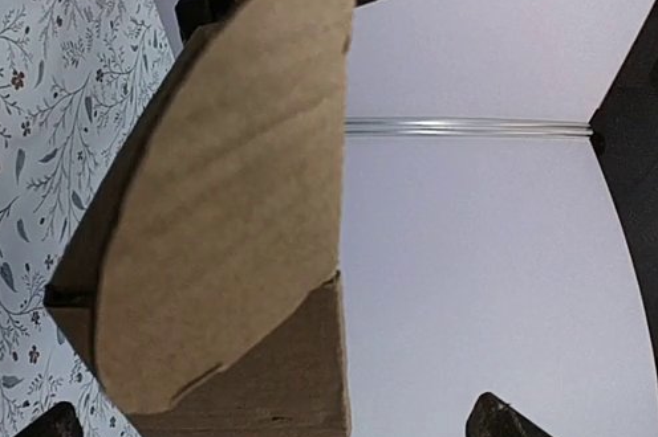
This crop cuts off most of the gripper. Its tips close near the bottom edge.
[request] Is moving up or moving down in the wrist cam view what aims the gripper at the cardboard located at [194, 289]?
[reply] up
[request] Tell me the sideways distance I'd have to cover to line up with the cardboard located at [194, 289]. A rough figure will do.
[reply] 10 mm to the left
